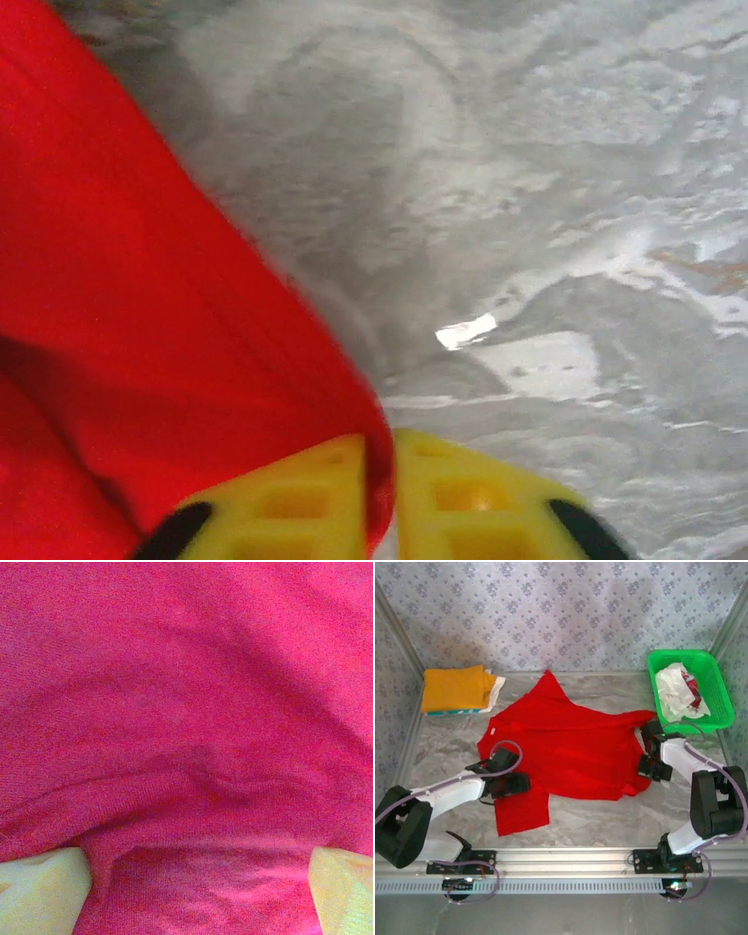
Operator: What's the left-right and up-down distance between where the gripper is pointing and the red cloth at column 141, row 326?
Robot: Left 4.8 cm / up 2.4 cm.
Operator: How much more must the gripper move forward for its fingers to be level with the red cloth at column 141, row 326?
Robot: 1.0 cm.
